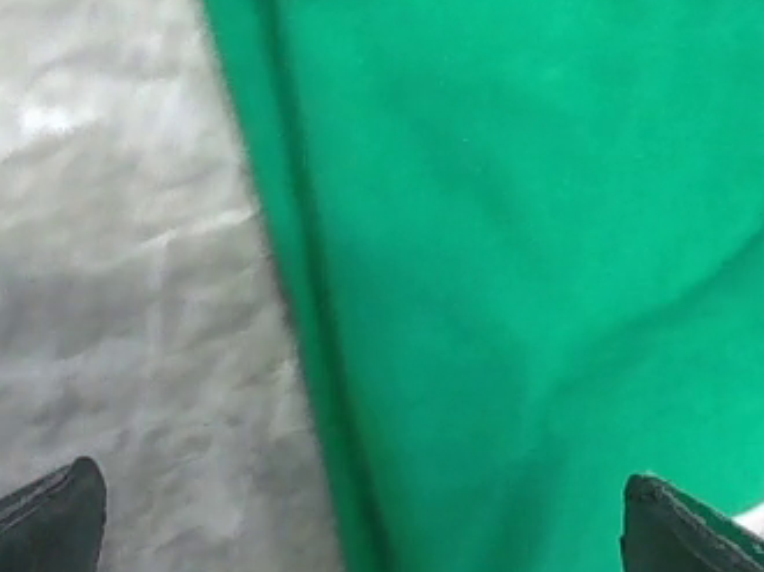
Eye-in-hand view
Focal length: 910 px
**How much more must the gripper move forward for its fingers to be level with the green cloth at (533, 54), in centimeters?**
About 9.3 centimeters along the axis.

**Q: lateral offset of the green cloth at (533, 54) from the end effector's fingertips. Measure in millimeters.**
Just about 34 millimeters right.

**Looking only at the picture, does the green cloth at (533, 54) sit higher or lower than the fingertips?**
In the picture, the green cloth at (533, 54) appears higher than the fingertips.

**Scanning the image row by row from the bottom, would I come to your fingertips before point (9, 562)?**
No.

